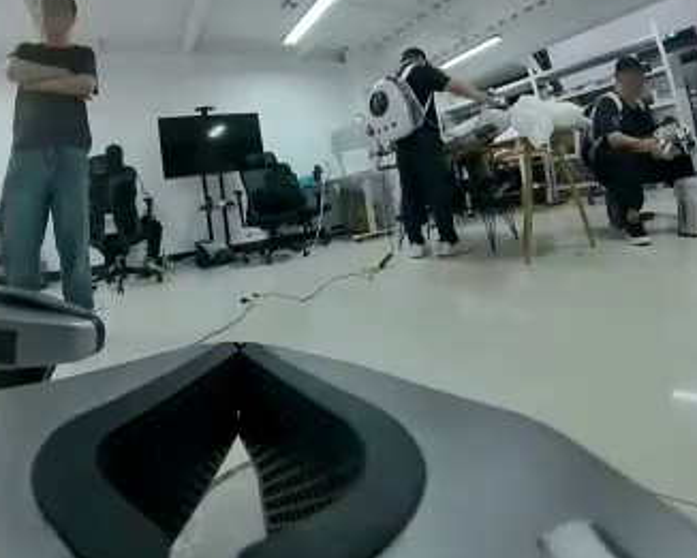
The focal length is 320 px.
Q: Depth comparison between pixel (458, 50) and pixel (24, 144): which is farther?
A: Pixel (458, 50).
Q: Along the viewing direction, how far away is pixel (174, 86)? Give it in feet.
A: Approx. 10.2 ft.
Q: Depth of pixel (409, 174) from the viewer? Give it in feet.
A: Approx. 7.7 ft.
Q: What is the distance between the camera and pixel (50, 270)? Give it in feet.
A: Approx. 8.4 ft.
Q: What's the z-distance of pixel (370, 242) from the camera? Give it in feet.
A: Approx. 11.7 ft.
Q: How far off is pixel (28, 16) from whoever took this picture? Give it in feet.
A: Approx. 4.4 ft.
